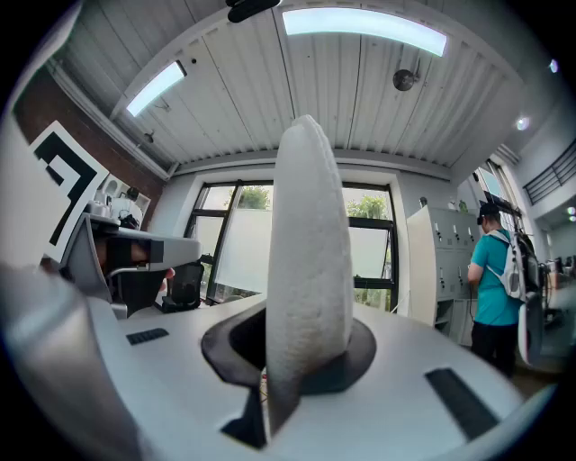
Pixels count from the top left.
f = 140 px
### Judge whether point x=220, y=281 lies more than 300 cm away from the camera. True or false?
False

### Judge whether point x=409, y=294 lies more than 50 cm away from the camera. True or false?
True

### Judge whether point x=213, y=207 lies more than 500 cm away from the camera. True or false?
False

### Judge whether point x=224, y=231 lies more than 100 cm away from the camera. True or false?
True

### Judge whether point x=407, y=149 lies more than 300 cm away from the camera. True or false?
False

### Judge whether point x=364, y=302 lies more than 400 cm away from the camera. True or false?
False

